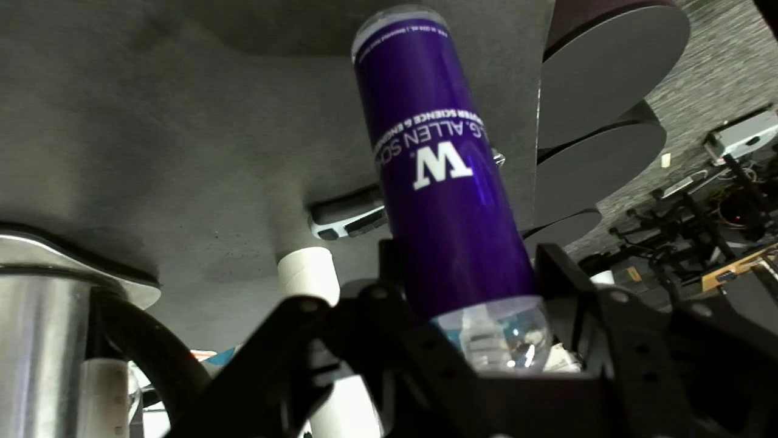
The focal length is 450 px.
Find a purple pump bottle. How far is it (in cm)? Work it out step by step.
Pixel: (444, 183)
Edge pixels: (388, 216), (501, 178)
Apparent size = sqrt((501 - 388)^2 + (216 - 178)^2) = 119 px
Physical size: about 4.4 cm
Depth = focal length * physical size / apparent size = 450 * 4.4 / 119 = 16.6 cm
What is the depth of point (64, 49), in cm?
18.3
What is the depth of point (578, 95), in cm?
121.5
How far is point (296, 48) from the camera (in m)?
0.218
